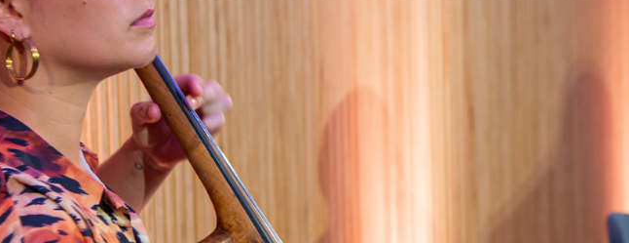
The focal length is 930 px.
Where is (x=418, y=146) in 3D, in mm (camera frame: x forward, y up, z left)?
(2799, -77, -312)

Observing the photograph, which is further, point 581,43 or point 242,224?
point 581,43

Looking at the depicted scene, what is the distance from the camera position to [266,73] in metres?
2.32

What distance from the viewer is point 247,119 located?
2282 mm

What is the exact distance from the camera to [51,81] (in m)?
1.24

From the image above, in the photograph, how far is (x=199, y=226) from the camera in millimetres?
2205

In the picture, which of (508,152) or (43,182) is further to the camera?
(508,152)

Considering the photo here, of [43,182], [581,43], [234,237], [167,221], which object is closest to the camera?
[43,182]

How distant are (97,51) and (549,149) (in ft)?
7.89

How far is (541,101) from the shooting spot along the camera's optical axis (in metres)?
3.29

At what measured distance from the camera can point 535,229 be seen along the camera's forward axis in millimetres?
3276

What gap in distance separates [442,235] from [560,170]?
717 millimetres

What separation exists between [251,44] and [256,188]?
1.15 ft

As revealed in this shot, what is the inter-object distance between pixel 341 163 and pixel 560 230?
4.05 feet

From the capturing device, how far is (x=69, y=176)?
1147 mm

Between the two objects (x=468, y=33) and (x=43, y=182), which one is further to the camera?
(x=468, y=33)

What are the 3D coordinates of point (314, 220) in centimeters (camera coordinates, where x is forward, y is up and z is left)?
(250, -26, 0)

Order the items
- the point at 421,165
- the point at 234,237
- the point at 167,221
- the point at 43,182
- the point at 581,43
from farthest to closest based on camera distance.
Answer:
the point at 581,43 > the point at 421,165 > the point at 167,221 > the point at 234,237 > the point at 43,182

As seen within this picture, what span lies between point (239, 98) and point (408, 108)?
26.6 inches

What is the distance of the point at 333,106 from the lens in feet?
8.25

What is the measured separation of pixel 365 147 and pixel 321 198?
0.71 feet

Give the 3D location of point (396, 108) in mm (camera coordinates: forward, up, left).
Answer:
(2724, 37, -241)

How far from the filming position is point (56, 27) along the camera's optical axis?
119 cm
